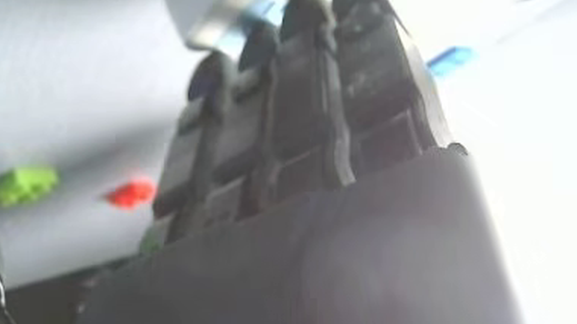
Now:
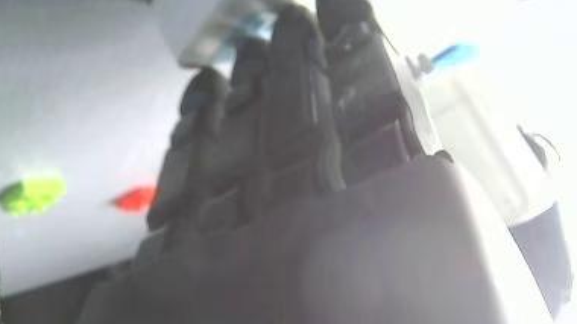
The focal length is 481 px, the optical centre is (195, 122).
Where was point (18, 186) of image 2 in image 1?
[11, 173]
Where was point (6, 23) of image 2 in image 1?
out of view
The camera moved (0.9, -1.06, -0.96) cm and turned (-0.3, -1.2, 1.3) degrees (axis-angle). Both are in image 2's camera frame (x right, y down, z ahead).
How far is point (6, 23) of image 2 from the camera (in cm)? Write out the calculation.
Match in image 1: out of view, so can't triangulate
Estimated depth: about 23.6 cm
